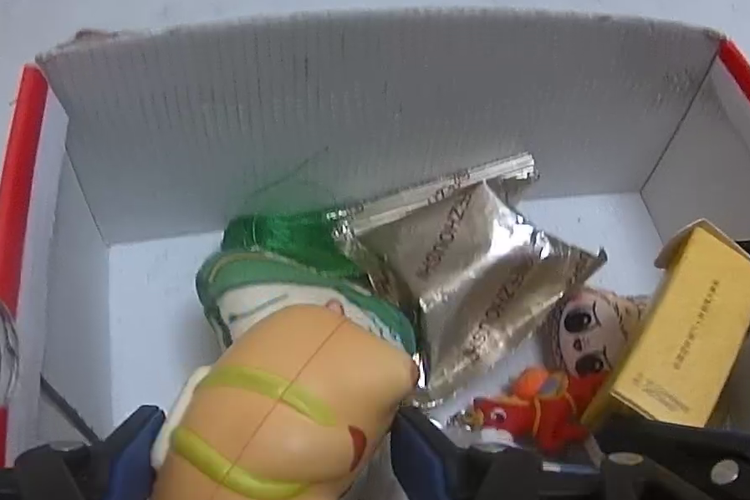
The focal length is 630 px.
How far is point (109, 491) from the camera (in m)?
0.099
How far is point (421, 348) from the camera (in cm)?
22.9
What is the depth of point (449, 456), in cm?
10.3
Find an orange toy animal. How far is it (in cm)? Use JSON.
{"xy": [279, 426], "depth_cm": 11.7}
